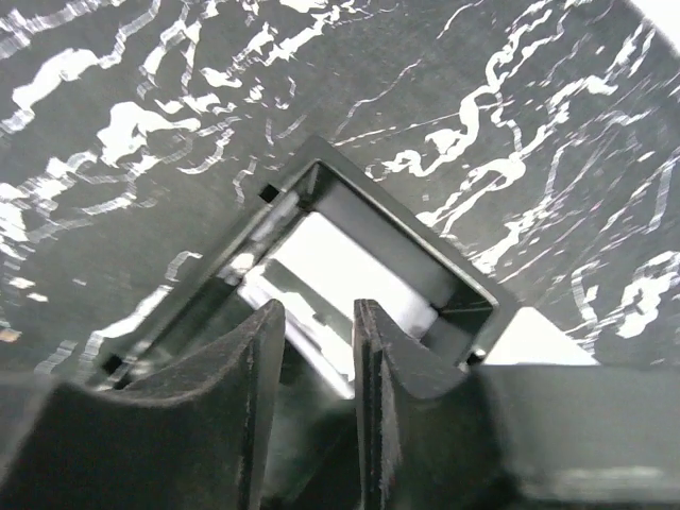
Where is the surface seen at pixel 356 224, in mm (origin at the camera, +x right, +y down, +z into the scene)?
(8, -18, 220)

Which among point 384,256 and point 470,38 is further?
point 470,38

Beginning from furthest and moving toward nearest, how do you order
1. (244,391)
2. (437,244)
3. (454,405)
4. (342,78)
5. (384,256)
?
1. (342,78)
2. (384,256)
3. (437,244)
4. (244,391)
5. (454,405)

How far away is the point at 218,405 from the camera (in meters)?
0.060

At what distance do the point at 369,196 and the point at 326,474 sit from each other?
0.146 metres

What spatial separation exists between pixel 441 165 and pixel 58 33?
250 mm

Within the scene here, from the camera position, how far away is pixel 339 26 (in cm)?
27.9

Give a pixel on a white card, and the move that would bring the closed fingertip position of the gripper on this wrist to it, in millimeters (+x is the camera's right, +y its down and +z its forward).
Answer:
(340, 266), offset (8, -13, 89)

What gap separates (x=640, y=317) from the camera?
0.278 m

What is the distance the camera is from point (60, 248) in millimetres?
232

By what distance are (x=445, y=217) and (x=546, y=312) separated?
0.295 ft

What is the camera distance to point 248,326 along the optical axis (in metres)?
0.110

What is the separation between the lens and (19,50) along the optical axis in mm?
246

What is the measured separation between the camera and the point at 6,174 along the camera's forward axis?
0.769 feet

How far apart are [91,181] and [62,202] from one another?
0.020 meters

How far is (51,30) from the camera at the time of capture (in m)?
0.251

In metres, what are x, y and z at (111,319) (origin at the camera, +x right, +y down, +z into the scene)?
(-0.128, 0.033, 0.230)

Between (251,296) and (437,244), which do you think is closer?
(437,244)
